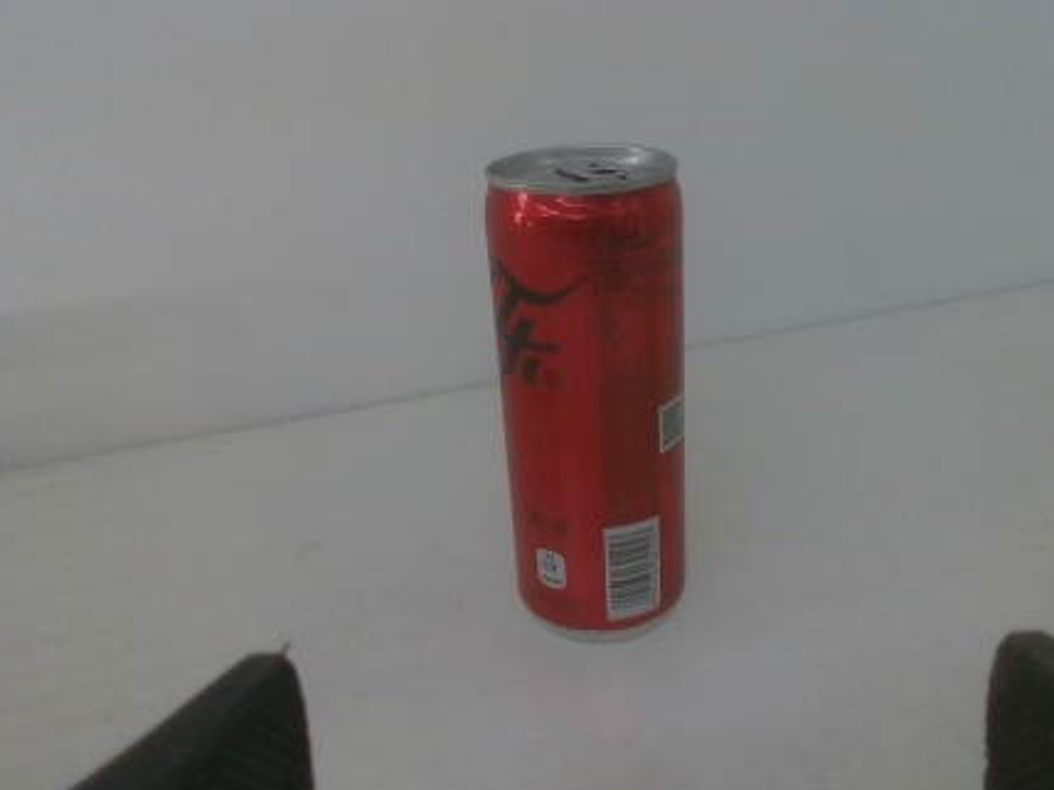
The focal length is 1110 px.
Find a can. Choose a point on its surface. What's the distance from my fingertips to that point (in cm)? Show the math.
Where the fingertips would meet: pixel (652, 716), depth ~ 11.9 cm
Can: pixel (587, 392), depth ~ 30.7 cm
Forward = object depth - fingertip depth = 30.7 - 11.9 = 18.8 cm
Right of the fingertips ~ -1.2 cm
Down from the fingertips ~ -4.4 cm
Straight-line distance = sqrt(forward**2 + right**2 + down**2) = sqrt(18.8**2 + (-1.2)**2 + (-4.4)**2) = 19.3 cm
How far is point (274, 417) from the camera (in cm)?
51.8
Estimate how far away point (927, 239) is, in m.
0.59
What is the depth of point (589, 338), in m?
0.30
